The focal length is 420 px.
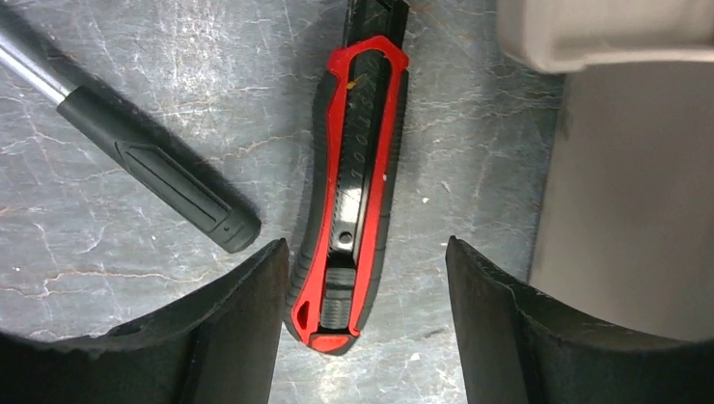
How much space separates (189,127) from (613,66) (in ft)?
0.47

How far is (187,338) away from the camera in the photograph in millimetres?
69

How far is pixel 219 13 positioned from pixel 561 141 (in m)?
0.13

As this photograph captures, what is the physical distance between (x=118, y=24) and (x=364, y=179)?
0.322 feet

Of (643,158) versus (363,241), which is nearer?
(643,158)

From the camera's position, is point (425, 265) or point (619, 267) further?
point (425, 265)

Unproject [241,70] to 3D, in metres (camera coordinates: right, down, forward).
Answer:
(-0.041, -0.047, 0.151)

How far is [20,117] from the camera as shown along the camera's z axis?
152 mm

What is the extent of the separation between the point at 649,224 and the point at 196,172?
0.15m

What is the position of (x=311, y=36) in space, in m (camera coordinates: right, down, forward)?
(-0.016, -0.058, 0.147)

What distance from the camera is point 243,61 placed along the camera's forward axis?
14.9cm

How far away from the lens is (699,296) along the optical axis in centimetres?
8.8

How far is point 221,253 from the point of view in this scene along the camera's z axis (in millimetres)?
185

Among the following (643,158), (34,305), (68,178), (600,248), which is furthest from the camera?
(34,305)

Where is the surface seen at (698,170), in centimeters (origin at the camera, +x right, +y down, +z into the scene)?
(7.4, -0.7, 8.7)

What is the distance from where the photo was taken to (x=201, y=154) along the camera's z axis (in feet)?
0.54

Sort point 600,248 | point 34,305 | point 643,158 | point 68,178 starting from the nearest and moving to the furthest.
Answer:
point 643,158 → point 600,248 → point 68,178 → point 34,305

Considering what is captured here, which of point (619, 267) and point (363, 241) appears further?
point (363, 241)

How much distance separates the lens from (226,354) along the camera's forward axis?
8.5 centimetres

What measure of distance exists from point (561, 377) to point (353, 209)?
110mm

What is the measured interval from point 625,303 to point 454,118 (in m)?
0.09

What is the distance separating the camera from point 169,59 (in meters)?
0.15

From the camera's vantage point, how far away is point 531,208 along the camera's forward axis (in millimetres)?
189
